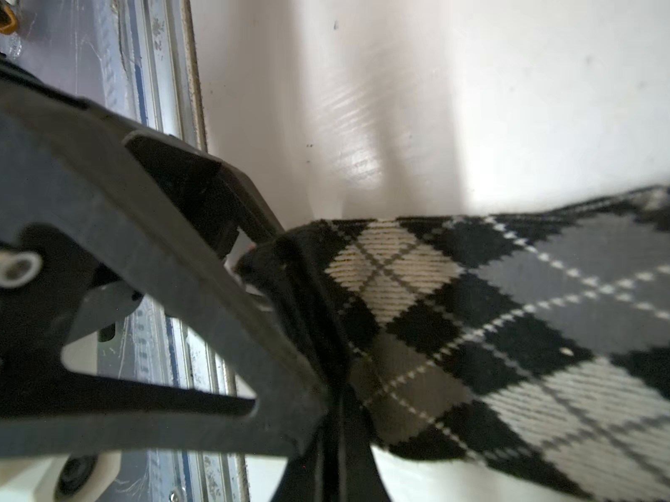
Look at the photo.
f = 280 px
Q: Distance of the surface at x=314, y=173 relative to the surface at x=178, y=111 in cm?
A: About 12.2cm
Q: Say the depth of the surface at x=114, y=307. Answer in cm.
A: About 10.2cm
Q: Identify whichever of the surface at x=214, y=478 and the surface at x=507, y=63 lies farther from the camera.
A: The surface at x=214, y=478
Q: Can you tell how far the surface at x=314, y=173 is from the camera in cm?
A: About 12.7cm
Q: Let me know whether the surface at x=165, y=122 is farther from the camera than 9.2cm.
A: Yes
Q: whats closer to the camera the surface at x=178, y=111 or the surface at x=441, y=200
A: The surface at x=441, y=200
